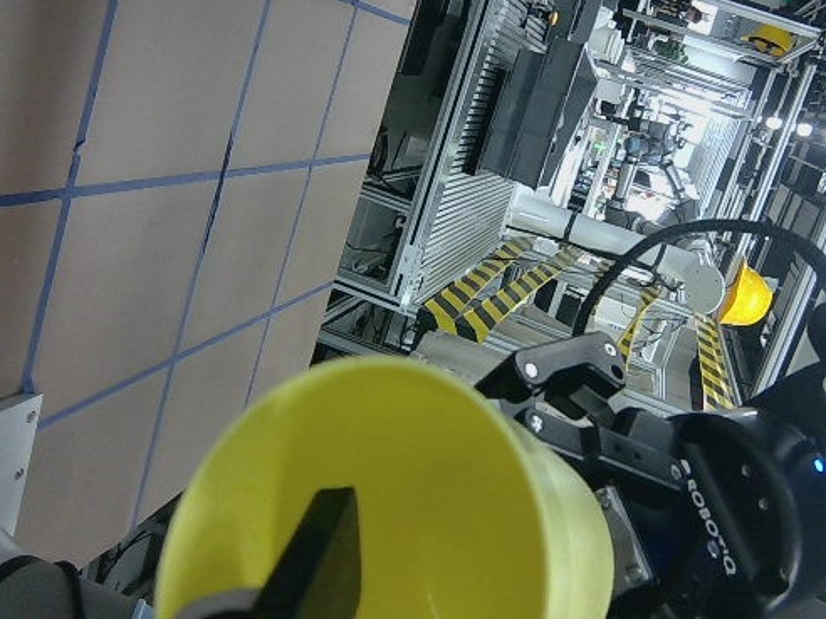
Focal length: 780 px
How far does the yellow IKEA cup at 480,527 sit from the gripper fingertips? 24 mm
